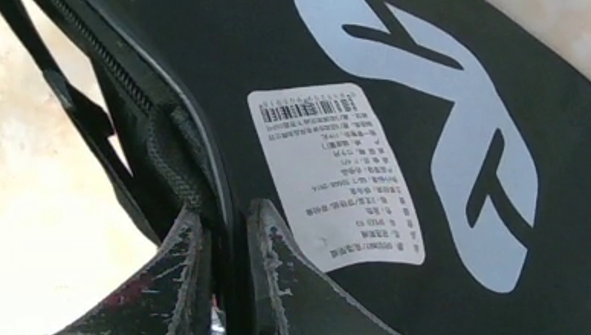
Which is nearer in depth, the surface at (336, 123) or the surface at (48, 130)?
Options: the surface at (48, 130) | the surface at (336, 123)
-> the surface at (336, 123)
How far into the scene is the surface at (69, 208), counting from the camera?
Options: 61.5 cm | 40.8 cm
-> 40.8 cm
distance camera the surface at (173, 237)
Options: 3.9 cm | 2.2 cm | 6.8 cm | 11.8 cm
-> 11.8 cm
